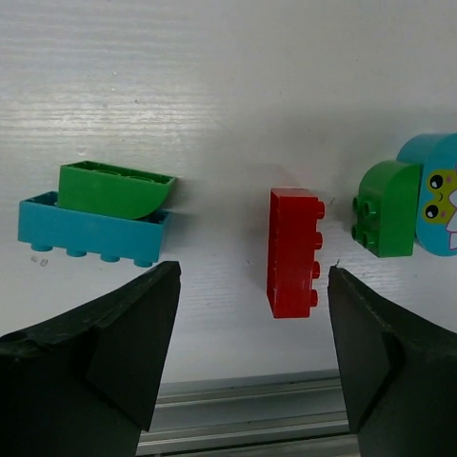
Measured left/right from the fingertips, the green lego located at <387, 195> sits 65mm right.
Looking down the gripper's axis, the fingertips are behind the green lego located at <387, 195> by 49mm.
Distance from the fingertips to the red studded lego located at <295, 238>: 41mm.
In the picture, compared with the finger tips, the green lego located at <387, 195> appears higher.
